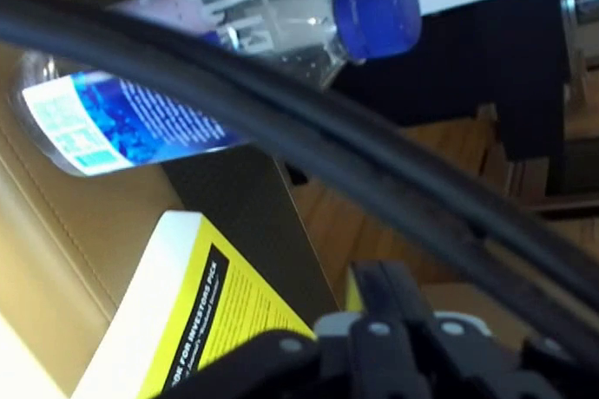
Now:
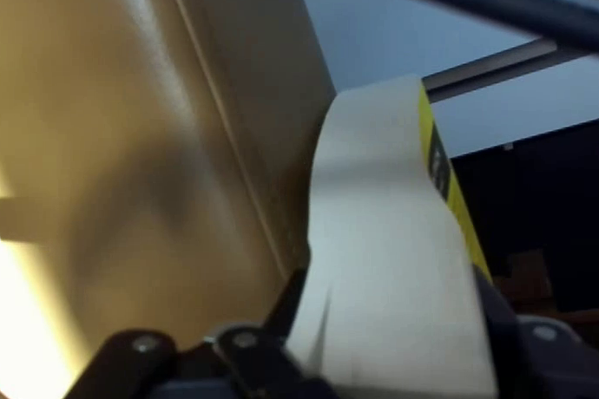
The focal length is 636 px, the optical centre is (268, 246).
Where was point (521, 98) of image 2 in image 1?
out of view
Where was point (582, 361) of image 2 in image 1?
on the gripper
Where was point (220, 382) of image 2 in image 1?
on the gripper
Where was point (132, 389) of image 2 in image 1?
on the gripper
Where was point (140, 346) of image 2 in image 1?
on the gripper
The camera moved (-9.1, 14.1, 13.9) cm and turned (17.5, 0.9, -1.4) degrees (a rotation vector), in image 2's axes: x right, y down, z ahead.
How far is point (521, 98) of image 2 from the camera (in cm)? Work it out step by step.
Match in image 1: out of view, so can't triangulate
Estimated depth ≈ 128.7 cm
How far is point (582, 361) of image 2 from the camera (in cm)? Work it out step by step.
Match in image 1: it moves with the camera, so can't triangulate
Estimated depth ≈ 11.7 cm
